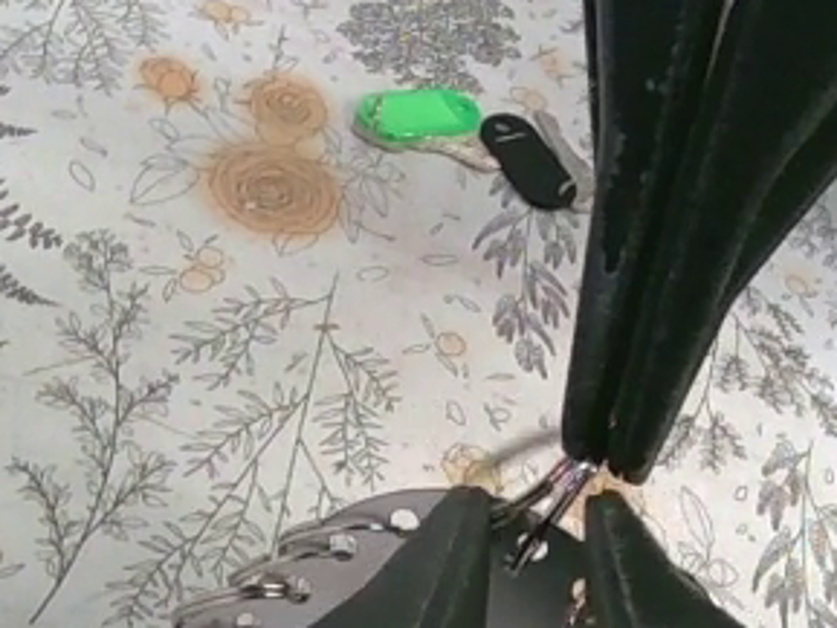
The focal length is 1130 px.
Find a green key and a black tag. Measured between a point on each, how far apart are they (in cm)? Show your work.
Green key: pixel (415, 120), depth ~ 39.5 cm
Black tag: pixel (531, 163), depth ~ 40.6 cm
Offset in the image plane ~ 4.3 cm
Depth offset = 40.6 - 39.5 = 1.1 cm
Distance = sqrt(offset in the image plane**2 + depth offset**2) = sqrt(4.3**2 + 1.1**2) = 4.4 cm
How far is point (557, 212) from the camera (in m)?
0.400
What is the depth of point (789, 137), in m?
0.117
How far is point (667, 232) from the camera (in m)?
0.123
